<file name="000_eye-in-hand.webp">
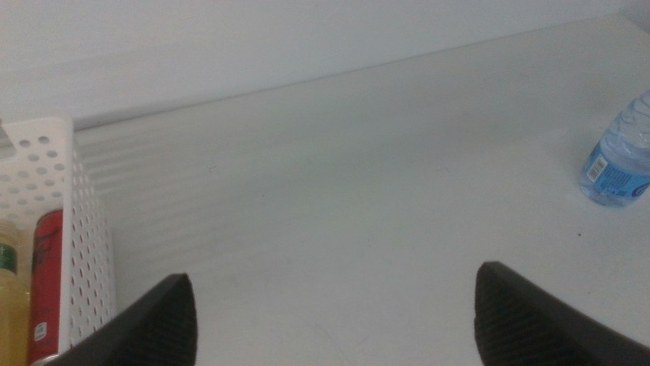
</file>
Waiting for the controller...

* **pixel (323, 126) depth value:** 0.608 m
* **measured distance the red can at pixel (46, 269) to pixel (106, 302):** 0.056 m
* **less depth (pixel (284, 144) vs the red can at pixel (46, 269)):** the red can at pixel (46, 269)
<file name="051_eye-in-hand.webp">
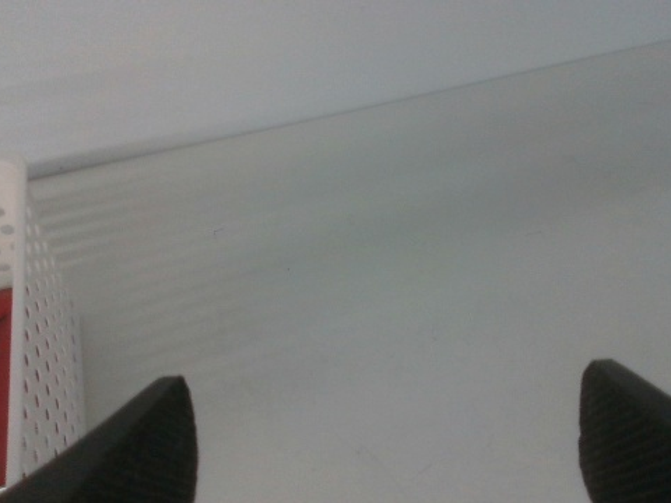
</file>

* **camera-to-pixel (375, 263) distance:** 0.532 m
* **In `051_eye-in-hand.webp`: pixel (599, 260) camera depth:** 0.522 m
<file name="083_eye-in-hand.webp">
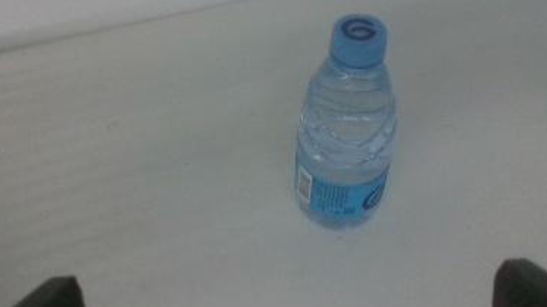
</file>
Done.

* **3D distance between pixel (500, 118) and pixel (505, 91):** 0.033 m
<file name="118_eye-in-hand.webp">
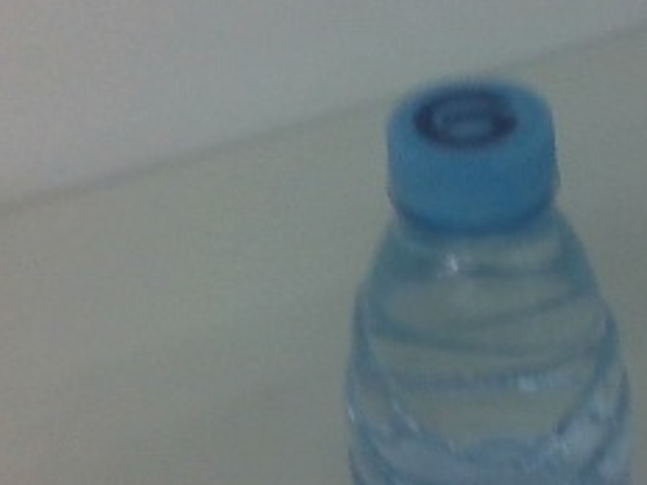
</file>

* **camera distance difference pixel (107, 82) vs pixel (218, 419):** 0.090 m
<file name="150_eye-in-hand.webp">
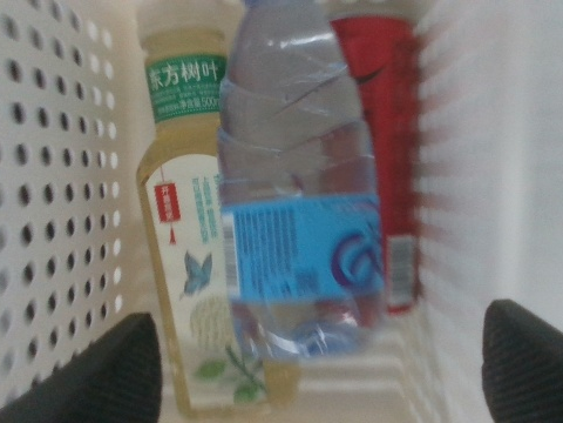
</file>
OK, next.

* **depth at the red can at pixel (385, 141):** 0.242 m
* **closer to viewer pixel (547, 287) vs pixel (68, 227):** pixel (68, 227)
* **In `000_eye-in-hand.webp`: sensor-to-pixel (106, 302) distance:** 0.398 m
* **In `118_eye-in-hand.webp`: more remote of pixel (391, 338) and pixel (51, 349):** pixel (51, 349)
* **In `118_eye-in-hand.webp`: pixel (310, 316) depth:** 0.456 m
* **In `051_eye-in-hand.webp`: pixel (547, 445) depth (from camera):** 0.418 m
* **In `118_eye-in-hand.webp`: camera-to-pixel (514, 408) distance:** 0.258 m
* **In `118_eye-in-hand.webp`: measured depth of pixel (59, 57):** 0.498 m
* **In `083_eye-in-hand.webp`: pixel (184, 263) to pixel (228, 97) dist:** 0.169 m
